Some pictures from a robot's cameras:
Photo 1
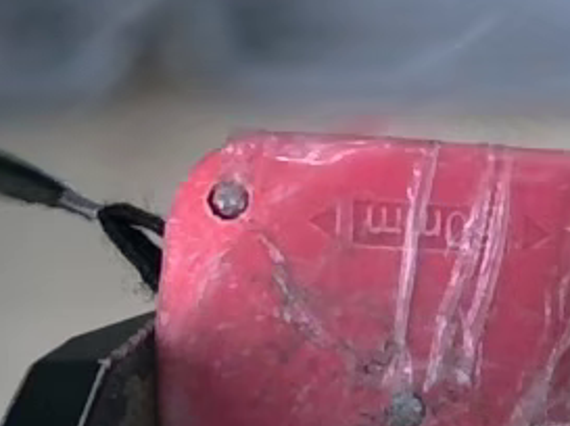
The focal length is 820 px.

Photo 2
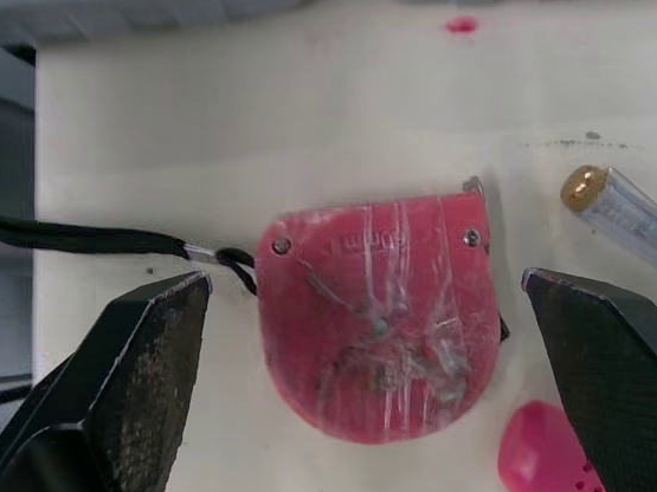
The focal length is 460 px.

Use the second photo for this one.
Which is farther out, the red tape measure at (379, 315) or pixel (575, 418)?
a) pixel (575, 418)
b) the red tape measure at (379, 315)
b
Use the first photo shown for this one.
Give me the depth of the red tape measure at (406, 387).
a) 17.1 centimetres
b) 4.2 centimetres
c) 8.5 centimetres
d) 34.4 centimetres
c
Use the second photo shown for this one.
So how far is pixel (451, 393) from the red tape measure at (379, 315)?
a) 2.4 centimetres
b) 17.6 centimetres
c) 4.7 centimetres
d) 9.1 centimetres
a
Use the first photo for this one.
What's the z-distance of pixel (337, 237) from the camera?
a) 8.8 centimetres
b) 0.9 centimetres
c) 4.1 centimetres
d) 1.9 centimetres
a
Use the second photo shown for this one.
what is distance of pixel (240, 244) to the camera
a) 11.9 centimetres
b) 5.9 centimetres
a
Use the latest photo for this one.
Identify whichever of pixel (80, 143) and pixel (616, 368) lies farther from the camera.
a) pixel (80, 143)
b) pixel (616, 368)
a
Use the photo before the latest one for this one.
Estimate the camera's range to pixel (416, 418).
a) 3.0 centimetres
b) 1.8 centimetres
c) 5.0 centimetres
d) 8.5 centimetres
d
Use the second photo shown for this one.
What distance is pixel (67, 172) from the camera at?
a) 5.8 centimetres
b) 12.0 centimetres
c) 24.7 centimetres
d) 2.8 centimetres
b
